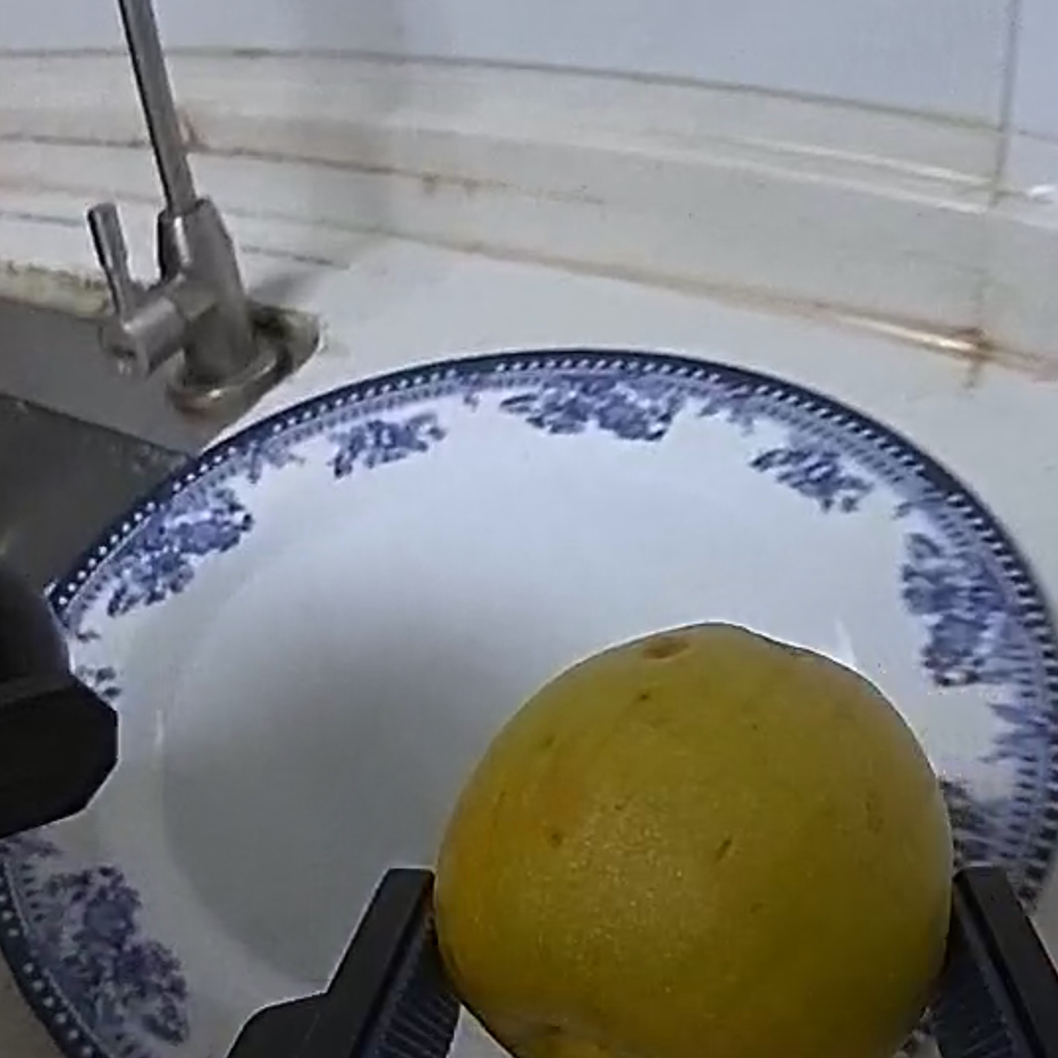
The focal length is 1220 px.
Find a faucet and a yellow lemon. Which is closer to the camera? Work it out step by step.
Faucet: at (198, 318), depth ~ 34.1 cm
Yellow lemon: at (691, 881), depth ~ 9.5 cm
Compare the depths: 9.5 < 34.1
Closer: yellow lemon
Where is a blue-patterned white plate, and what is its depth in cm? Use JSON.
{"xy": [318, 622], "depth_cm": 25.6}
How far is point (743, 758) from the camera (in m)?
0.100
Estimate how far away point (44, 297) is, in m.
0.423
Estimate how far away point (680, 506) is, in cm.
28.0
